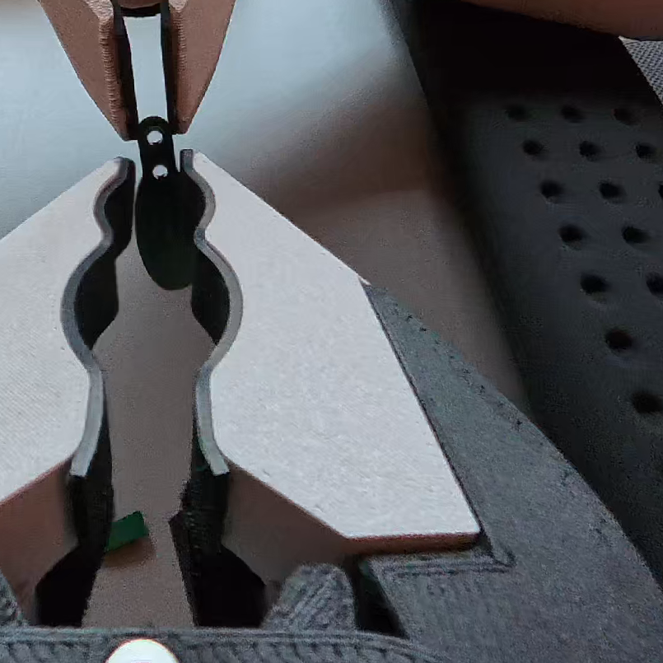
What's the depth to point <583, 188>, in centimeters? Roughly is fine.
29
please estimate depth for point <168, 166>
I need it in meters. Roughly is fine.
0.14
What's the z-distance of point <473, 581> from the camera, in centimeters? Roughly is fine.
7
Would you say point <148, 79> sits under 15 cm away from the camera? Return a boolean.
False
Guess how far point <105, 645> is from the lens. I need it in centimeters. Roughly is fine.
5
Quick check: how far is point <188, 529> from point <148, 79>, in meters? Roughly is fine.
0.22
